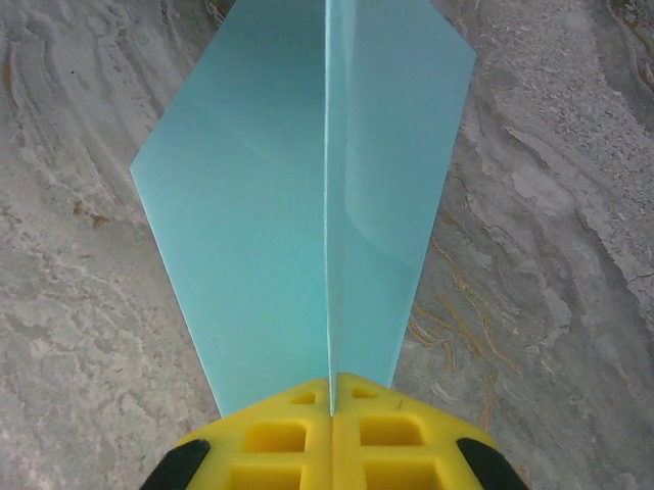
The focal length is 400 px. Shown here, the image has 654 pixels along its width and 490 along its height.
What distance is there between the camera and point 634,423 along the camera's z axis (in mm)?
119

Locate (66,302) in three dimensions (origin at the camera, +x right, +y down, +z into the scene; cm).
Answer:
(-7.3, 1.6, 11.1)

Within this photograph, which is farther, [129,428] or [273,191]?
[273,191]

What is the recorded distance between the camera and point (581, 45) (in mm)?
172

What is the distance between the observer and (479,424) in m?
0.11

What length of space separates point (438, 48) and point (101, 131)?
0.425 feet

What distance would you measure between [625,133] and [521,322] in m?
0.10

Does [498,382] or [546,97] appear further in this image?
[546,97]

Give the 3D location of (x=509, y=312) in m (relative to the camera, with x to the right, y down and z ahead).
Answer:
(0.057, 0.021, 0.126)

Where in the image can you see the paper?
(255,214)

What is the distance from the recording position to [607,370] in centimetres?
12.3

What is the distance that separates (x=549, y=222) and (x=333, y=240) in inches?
3.03

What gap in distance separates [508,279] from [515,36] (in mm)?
110

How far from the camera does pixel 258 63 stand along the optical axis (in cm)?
14.7

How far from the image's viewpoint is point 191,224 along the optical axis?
0.12 metres

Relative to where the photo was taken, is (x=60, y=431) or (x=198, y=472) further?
(x=60, y=431)

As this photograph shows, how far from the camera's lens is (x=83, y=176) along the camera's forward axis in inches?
4.90

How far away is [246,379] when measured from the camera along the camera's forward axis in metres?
0.11
